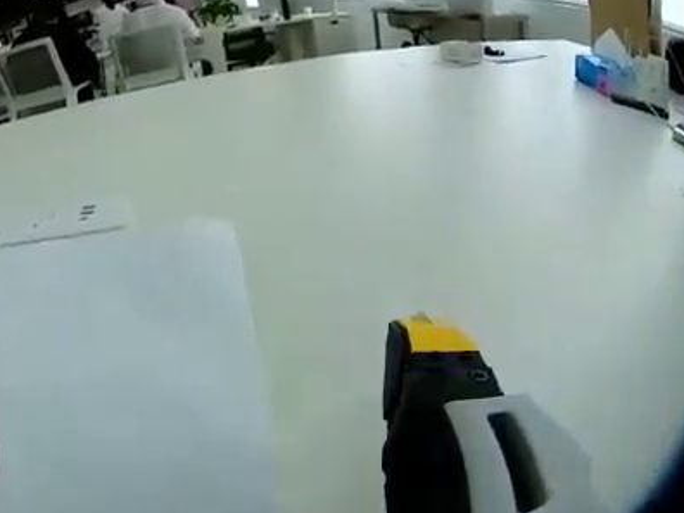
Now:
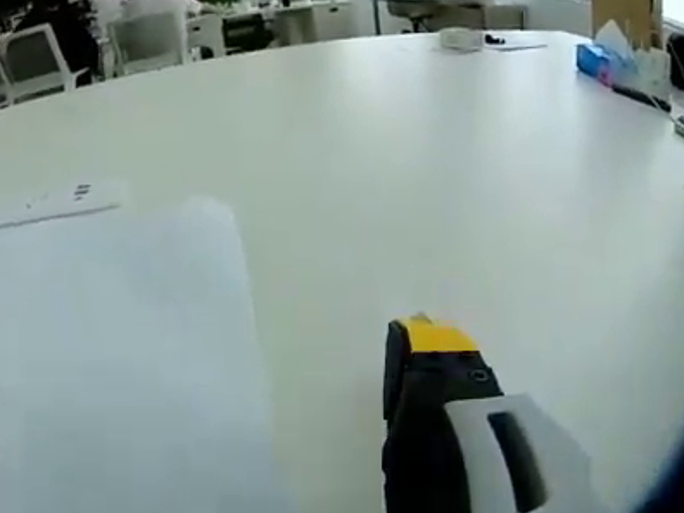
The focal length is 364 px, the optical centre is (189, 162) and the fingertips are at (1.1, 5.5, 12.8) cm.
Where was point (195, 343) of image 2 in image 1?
[197, 357]
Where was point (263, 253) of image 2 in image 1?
[263, 270]
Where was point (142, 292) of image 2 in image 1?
[146, 310]
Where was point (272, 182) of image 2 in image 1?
[272, 201]
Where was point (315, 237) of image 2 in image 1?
[314, 254]
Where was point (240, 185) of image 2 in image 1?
[242, 205]
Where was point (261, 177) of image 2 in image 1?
[262, 196]
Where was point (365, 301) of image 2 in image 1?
[364, 312]
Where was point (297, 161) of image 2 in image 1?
[298, 180]
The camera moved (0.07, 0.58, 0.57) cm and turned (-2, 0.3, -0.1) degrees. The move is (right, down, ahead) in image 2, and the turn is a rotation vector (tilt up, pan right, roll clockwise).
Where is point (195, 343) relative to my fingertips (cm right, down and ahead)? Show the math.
Match in image 1: (197, 357)
Lens distortion: too large to triangulate
Depth ~ 14.5 cm
Right of the camera ~ 0.3 cm
Down from the camera ~ 7.9 cm
From the fingertips = (right, down, depth) - fingertips = (0.3, 7.9, 14.5) - (1.1, 5.5, 12.8) = (-0.8, 2.4, 1.7) cm
If I closed now, would that point be between the fingertips? no
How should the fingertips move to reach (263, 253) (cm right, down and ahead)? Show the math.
Match in image 1: (263, 270)
Lens distortion: small
Without the rotation = (263, 270) rotated by (2, -0.3, 0.1) degrees = (260, 256)
Shift in x = 260 - 263 = -3 px, too small to triangulate
Depth ~ 19.4 cm
Right of the camera ~ 4.1 cm
Down from the camera ~ 5.0 cm
From the fingertips = (right, down, depth) - fingertips = (4.1, 5.0, 19.4) - (1.1, 5.5, 12.8) = (3.0, -0.5, 6.6) cm
If I closed now, would that point be between the fingertips? no
